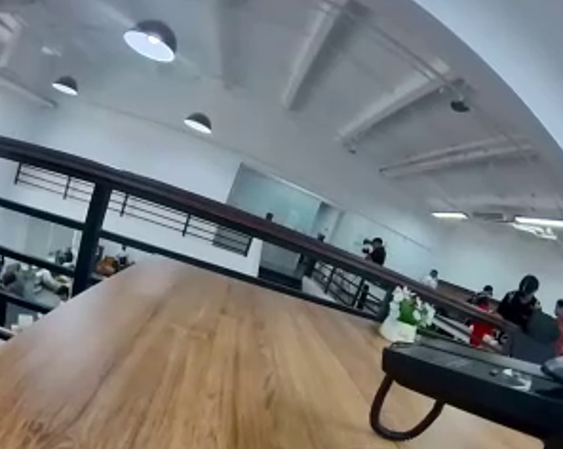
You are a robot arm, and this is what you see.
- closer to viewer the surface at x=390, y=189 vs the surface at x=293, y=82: surface at x=293, y=82
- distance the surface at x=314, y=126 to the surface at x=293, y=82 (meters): 1.1
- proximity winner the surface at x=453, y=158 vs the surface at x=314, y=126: surface at x=453, y=158
